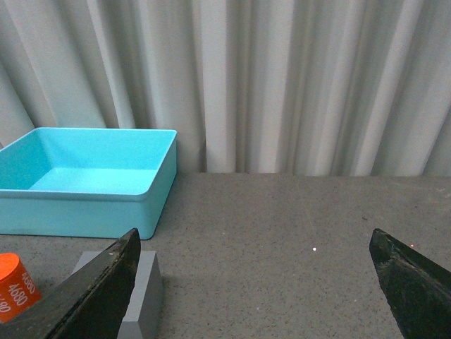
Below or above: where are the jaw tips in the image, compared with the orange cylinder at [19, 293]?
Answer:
above
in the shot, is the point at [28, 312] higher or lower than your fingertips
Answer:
lower
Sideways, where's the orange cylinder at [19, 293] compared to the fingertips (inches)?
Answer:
left 10 in
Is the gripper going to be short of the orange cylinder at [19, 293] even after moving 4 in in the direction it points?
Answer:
yes
